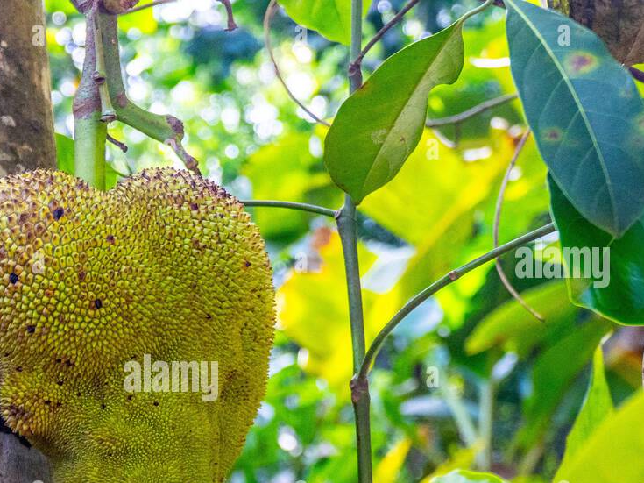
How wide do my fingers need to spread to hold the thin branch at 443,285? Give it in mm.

5 mm.

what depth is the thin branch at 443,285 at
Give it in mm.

957 mm.

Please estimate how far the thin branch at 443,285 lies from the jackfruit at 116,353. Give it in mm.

214 mm.

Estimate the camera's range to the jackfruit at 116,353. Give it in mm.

920 mm.

